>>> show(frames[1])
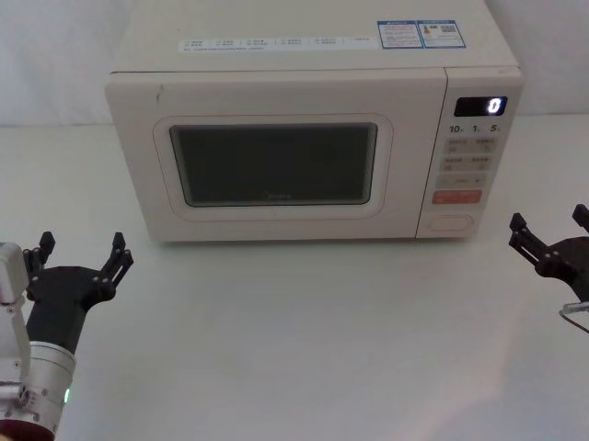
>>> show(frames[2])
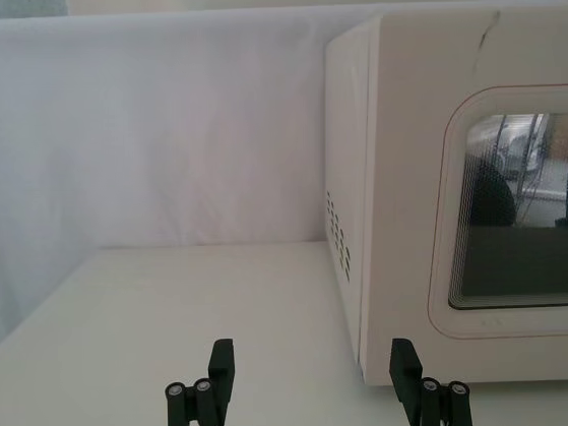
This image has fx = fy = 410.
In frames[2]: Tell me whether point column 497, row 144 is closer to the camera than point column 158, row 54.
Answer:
yep
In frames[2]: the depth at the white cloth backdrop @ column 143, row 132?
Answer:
50.9 cm
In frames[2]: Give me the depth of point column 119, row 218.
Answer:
54.6 cm
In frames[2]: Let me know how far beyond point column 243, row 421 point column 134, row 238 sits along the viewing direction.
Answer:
26.4 cm
